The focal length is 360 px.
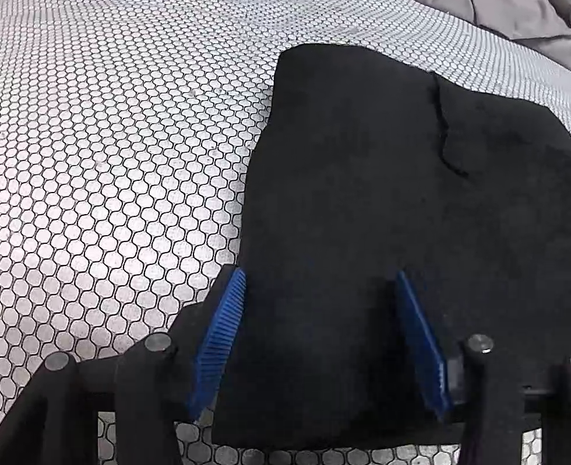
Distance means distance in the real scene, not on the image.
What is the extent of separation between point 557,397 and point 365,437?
2.88 inches

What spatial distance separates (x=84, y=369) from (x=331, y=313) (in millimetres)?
87

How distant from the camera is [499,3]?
18.10 inches

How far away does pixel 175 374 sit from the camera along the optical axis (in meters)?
0.078

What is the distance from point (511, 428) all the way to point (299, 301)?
0.299ft

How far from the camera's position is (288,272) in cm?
14.0

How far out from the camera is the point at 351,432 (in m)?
0.114

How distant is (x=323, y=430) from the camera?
0.114 metres

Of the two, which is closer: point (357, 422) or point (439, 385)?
point (439, 385)

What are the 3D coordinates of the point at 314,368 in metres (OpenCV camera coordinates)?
(0.010, 0.049, 0.122)

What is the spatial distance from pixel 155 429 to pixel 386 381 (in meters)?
0.086

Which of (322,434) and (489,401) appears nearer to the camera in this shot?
(489,401)

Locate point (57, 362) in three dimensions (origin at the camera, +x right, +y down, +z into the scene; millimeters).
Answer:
(-58, 35, 74)

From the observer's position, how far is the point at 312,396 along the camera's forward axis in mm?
119

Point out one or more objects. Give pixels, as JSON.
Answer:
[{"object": "black pants", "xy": [423, 186]}, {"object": "honeycomb-patterned mattress", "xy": [57, 175]}]

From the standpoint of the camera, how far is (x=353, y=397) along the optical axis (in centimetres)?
11.8

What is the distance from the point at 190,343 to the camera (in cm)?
8.7
